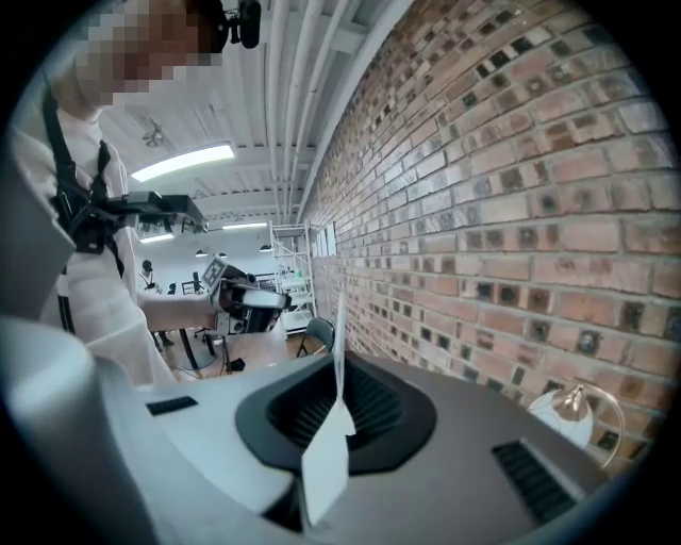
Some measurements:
[request] Camera-to-surface at <313, 296> range, in meters? No need to be exact. Leave out the unit.
[reply] 2.8
[request] What is the depth value of the surface at <201, 191>, in meters? No need to be exact. Leave out the unit.
[reply] 2.6
[request] How far is the surface at <201, 191> to the surface at <327, 164>, in meters? No need to be exact. Leave out the unit.
[reply] 3.1
[request] Camera-to-surface at <313, 182> range, in meters? No need to be exact. Leave out the unit.
[reply] 2.0
[request] What depth would a depth sensor at the camera report for the surface at <395, 296>, in meters? No need to be exact. Leave out the unit.
[reply] 0.7
[request] I want the depth gap: how far behind the surface at <476, 214> is the surface at <327, 164>, in meters? No need to be exact. Leave out the unit.
[reply] 1.1
